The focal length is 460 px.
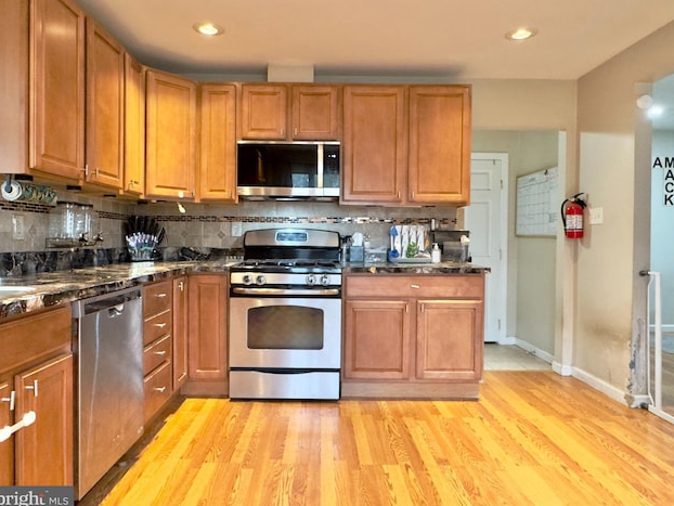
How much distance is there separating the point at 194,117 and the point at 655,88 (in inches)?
140

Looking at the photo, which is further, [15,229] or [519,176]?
[519,176]

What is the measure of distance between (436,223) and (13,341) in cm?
294

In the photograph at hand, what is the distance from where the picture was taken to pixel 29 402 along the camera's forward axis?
4.59ft

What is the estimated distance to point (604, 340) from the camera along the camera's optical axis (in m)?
3.27

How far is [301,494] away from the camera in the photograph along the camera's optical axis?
74.8 inches

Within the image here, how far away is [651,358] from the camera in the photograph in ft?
12.0

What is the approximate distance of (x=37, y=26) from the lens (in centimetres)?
187

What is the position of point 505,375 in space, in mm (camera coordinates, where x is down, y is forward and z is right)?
(977, 3664, 1345)

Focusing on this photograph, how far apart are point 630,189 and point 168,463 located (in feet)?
10.4

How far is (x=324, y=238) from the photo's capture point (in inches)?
138

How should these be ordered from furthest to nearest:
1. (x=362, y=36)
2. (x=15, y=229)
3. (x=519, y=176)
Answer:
(x=519, y=176) → (x=362, y=36) → (x=15, y=229)

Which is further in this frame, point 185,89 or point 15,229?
point 185,89

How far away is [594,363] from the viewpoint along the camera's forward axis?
3375mm

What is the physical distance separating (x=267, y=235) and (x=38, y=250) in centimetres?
151

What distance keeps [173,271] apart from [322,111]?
1.52 m

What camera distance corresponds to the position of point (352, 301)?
9.89ft

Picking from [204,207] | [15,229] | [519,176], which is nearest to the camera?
[15,229]

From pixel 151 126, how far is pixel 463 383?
268 centimetres

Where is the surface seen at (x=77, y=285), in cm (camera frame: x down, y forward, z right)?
(12, 170, -96)

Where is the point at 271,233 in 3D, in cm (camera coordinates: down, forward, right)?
(-15, 350, -50)

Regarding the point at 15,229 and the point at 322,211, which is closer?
the point at 15,229

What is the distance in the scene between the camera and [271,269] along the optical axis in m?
2.96
